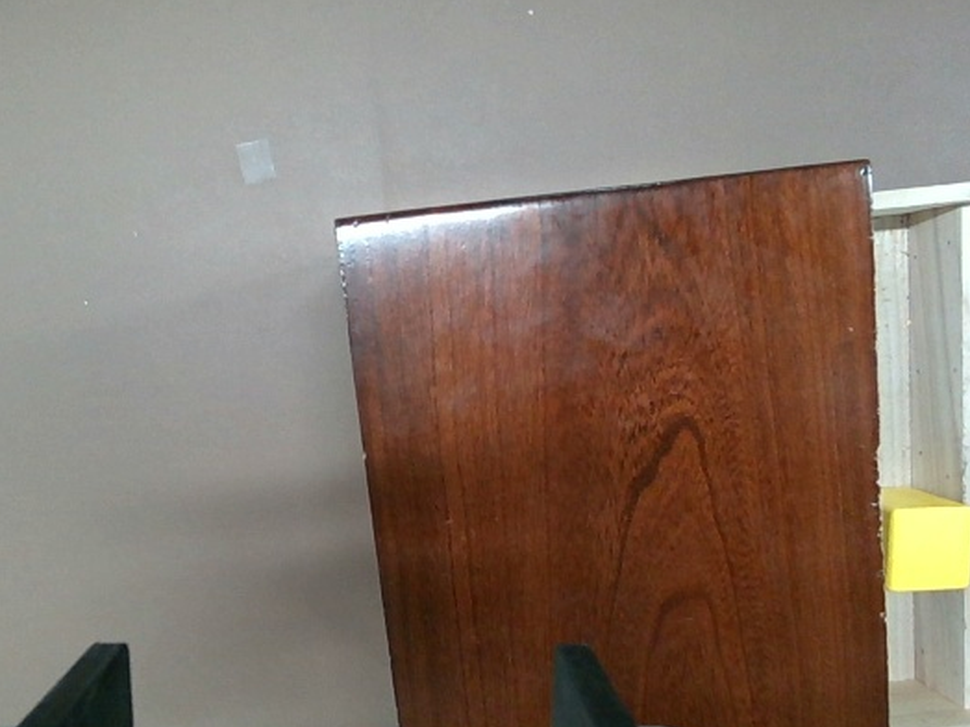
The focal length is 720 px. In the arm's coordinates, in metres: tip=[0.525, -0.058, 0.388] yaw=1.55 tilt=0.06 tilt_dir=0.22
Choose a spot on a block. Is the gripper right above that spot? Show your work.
Block: pixel (924, 542)
Spot straight below the gripper: (360, 473)
Error right in the picture: about 0.316 m
Error up in the picture: about -0.059 m
Picture right, in the arm's axes = (cos(yaw), sin(yaw)) = (cos(1.55), sin(1.55)) = (0.021, 1.000)
Picture up, in the arm's axes = (-sin(yaw), cos(yaw)) = (-1.000, 0.021)
Move = error right * picture right + error up * picture up = 0.316 * (0.021, 1.000) + (-0.059) * (-1.000, 0.021) = (0.066, 0.315) m
Target = tip + move = (0.525, -0.058) + (0.066, 0.315) = (0.591, 0.257) m
Distance to move = sqrt(0.066^2 + 0.315^2) = 0.322 m
Lined up (within 0.02 m)? 0.322 >= 0.02, so no
